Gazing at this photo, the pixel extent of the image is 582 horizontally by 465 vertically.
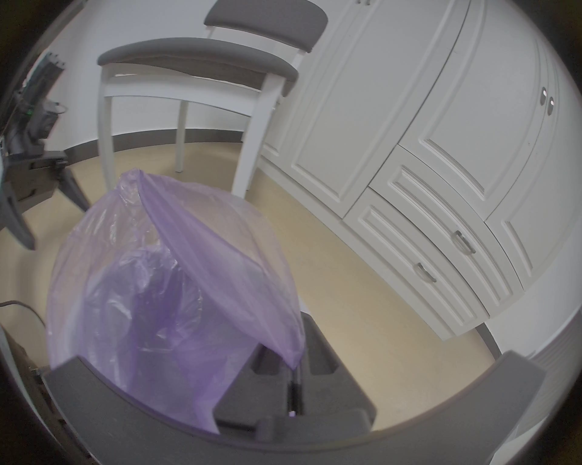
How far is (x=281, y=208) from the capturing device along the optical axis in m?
0.686

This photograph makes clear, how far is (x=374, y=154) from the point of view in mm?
486

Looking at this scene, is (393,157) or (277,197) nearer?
(393,157)

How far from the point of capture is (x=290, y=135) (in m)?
0.672

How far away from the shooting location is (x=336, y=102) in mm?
491

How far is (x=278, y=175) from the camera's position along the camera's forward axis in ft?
2.665

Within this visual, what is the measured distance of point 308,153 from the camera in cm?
65.0

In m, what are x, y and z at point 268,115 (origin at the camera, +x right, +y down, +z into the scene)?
(-0.034, -0.174, 0.198)

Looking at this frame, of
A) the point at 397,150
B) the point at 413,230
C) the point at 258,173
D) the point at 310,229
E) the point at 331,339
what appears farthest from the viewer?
the point at 258,173

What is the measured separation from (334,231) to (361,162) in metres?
0.321

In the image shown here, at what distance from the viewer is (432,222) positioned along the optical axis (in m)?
0.422

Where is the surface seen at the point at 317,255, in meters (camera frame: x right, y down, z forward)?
(0.096, 0.084, 0.566)

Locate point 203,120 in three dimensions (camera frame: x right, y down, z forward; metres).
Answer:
(-0.559, -0.711, 0.786)

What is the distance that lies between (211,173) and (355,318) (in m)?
0.830

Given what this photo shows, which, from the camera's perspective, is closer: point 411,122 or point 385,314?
point 411,122

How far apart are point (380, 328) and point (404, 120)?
69.4 cm

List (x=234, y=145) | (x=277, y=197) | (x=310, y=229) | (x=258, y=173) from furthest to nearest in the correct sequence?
(x=234, y=145), (x=258, y=173), (x=277, y=197), (x=310, y=229)

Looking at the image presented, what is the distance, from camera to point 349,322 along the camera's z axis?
1.361ft

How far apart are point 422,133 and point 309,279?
0.601m

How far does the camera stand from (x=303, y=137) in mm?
636

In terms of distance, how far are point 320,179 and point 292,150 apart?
209mm

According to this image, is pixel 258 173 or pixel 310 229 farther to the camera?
pixel 258 173

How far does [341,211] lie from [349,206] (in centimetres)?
4.4
